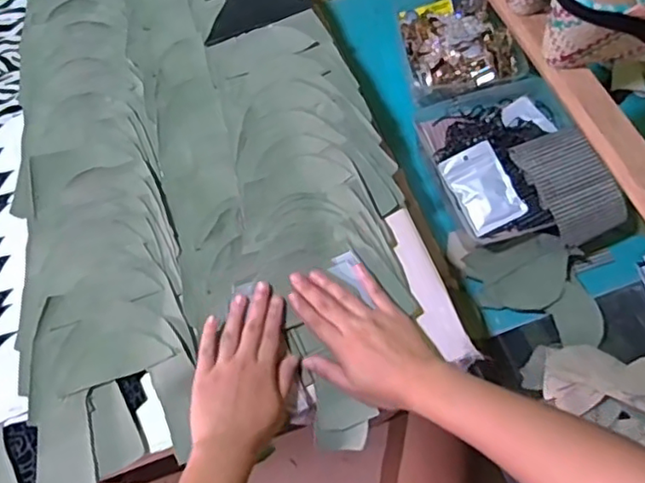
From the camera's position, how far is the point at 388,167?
63.1cm

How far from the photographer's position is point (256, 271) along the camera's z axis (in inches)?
23.26

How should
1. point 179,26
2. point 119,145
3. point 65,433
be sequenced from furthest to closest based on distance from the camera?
1. point 179,26
2. point 119,145
3. point 65,433

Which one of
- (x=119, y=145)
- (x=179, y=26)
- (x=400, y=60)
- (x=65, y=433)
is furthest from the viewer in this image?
(x=400, y=60)

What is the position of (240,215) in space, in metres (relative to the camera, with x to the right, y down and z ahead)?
(-0.088, -0.030, 0.623)

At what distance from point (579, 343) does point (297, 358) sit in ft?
1.110

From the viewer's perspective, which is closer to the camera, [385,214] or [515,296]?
[385,214]

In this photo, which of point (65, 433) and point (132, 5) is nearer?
point (65, 433)

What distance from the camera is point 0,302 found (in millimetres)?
594

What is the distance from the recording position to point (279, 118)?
66.0 centimetres

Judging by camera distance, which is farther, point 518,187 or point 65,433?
point 518,187

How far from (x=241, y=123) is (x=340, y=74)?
0.425ft

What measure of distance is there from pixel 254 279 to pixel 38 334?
213 mm

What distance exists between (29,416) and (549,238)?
58.1 centimetres

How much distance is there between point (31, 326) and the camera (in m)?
0.578

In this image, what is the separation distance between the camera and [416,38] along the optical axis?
2.620 ft

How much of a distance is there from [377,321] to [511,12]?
342 millimetres

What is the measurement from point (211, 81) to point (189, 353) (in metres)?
0.321

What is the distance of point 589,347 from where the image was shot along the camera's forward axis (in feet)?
2.271

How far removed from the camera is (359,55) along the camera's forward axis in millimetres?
876

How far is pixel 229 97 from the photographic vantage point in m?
0.680

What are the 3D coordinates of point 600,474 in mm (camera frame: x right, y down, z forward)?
(166, 136, 386)

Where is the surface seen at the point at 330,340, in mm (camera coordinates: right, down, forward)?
(5, 87, 560)
